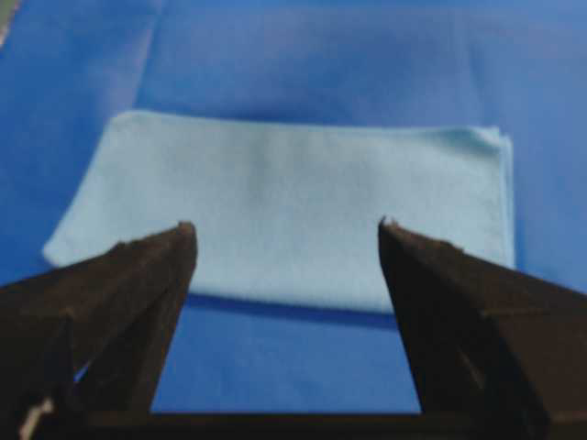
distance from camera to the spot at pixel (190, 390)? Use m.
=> Roughly 0.326 metres from the viewpoint.
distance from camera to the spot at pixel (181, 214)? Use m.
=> Roughly 0.398 metres from the viewpoint.
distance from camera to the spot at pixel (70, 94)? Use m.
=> Roughly 0.486 metres from the viewpoint.
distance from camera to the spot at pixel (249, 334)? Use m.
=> Roughly 0.344 metres from the viewpoint.
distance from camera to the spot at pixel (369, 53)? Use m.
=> Roughly 0.484 metres from the viewpoint.
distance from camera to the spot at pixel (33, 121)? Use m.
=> Roughly 0.470 metres from the viewpoint.
